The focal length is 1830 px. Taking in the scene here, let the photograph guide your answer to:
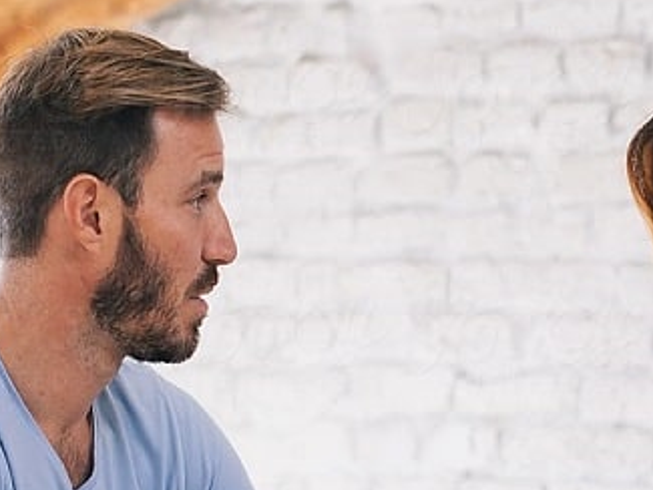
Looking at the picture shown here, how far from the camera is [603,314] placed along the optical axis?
10.7 ft

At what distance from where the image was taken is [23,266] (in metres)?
1.98

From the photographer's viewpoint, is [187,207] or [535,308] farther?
[535,308]

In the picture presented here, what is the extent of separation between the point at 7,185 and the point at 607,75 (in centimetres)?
154

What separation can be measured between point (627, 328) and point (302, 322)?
2.24 feet

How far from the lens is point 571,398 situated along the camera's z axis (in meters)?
3.28

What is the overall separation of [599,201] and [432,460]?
584 mm

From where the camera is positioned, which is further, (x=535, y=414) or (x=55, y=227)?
(x=535, y=414)

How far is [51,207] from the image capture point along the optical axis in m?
1.99

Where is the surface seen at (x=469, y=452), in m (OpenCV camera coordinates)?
(0.27, 0.39, 3.39)

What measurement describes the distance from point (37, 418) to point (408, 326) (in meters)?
1.61

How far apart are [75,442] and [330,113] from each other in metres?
1.71

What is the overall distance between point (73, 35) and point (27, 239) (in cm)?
23

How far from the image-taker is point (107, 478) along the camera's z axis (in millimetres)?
1953

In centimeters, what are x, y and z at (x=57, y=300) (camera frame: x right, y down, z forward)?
(-28, 6, 196)

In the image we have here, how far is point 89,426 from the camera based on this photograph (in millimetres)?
2002

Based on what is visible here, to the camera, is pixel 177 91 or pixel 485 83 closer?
pixel 177 91

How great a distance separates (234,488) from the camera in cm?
212

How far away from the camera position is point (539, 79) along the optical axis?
336cm

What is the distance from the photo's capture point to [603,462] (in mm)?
3242

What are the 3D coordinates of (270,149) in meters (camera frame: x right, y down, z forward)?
(-0.11, -0.19, 3.64)
